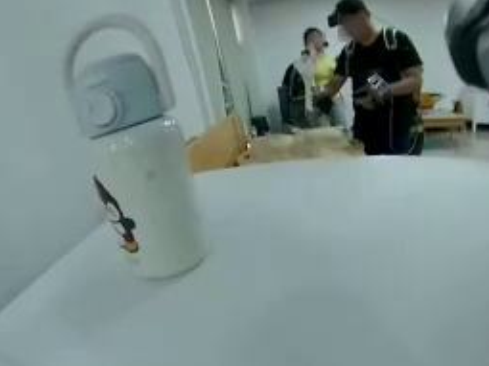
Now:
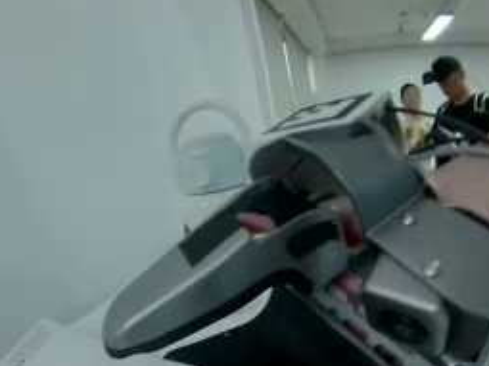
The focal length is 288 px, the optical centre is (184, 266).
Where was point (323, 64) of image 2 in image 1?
[247, 12]
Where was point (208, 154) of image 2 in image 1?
[107, 79]
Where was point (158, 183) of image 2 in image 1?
[78, 146]
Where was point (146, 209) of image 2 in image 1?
[69, 177]
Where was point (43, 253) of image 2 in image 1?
out of view
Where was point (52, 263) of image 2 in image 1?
out of view
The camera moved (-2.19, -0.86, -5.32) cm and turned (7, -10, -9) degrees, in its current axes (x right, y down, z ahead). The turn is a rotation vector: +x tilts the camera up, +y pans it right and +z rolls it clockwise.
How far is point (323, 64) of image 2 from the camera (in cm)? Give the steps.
Same point in image 1: (247, 12)
Lens distortion: too large to triangulate
Depth ≈ 410.1 cm
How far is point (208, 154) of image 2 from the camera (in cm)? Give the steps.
Same point in image 1: (107, 79)
Lens distortion: too large to triangulate
Depth ≈ 24.6 cm
